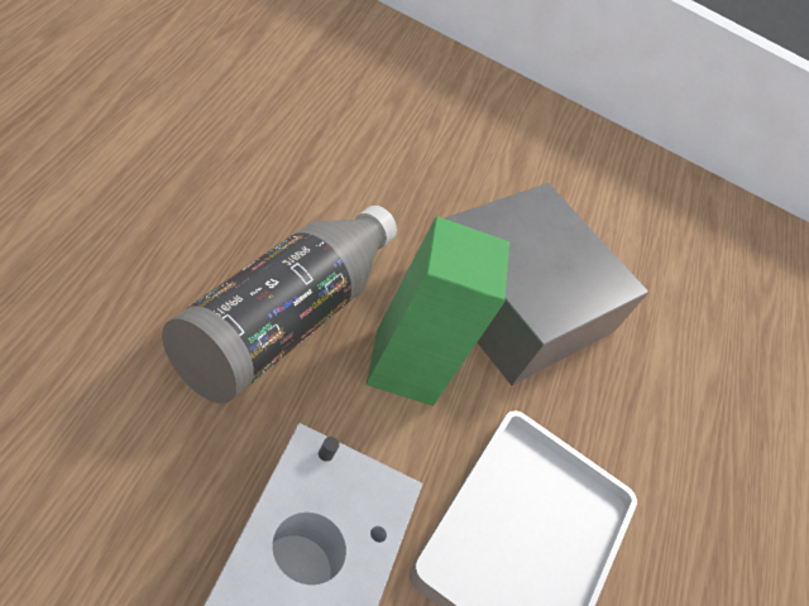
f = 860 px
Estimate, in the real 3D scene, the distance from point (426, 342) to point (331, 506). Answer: 12.7 cm
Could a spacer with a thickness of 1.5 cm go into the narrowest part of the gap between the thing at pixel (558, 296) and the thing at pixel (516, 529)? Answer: yes
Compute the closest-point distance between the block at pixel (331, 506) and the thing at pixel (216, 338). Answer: 4.4 cm
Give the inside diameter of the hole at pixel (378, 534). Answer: 1.0 cm
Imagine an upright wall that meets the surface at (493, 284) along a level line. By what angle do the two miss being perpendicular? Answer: 0 degrees
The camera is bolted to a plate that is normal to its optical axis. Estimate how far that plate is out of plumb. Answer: 47 degrees
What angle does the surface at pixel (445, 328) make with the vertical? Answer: 0 degrees
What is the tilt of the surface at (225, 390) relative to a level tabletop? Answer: 90 degrees
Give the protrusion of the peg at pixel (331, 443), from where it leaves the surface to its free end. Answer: 1.2 cm
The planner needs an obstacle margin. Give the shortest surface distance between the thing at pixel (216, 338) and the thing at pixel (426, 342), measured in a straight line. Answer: 2.1 cm
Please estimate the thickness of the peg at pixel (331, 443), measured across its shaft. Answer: 0.9 cm
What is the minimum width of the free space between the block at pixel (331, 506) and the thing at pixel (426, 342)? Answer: 8.3 cm
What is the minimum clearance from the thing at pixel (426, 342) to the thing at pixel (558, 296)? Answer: 3.1 cm
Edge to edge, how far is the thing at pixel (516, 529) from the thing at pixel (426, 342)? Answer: 4.5 cm
